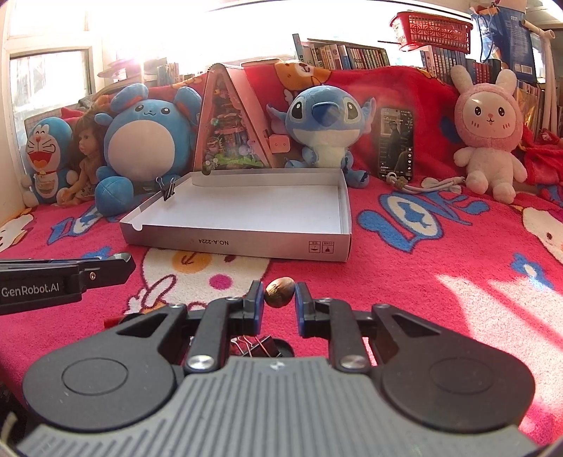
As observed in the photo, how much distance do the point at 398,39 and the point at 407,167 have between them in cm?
36.5

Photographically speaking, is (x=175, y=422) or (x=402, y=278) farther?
(x=402, y=278)

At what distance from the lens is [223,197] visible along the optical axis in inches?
18.01

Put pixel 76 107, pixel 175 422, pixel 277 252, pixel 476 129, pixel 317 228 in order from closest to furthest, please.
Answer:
pixel 175 422 < pixel 277 252 < pixel 317 228 < pixel 476 129 < pixel 76 107

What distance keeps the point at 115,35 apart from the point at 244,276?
105.7 cm

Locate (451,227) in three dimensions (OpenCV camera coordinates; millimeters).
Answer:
(250, 5, 320)

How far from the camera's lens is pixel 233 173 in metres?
0.50

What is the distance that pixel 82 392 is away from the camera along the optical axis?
0.04 metres

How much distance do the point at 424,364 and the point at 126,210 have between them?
49.8 cm

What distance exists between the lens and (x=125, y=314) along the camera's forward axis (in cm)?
22.1

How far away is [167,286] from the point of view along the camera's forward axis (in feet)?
0.85

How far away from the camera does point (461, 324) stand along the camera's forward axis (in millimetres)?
182

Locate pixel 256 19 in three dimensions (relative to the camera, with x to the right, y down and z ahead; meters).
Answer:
(-0.066, -0.618, 0.612)

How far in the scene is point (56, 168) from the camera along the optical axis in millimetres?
502

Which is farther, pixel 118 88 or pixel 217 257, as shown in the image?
pixel 118 88

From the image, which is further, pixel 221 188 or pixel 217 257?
pixel 221 188

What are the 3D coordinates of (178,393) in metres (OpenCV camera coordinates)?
(-0.021, 0.035, 0.044)

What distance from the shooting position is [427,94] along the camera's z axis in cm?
46.2

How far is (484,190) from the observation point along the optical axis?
15.49 inches

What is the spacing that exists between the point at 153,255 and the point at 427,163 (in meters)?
0.54

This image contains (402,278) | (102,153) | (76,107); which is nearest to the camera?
(402,278)

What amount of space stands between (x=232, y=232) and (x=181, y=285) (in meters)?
0.08

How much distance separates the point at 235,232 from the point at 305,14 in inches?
27.33
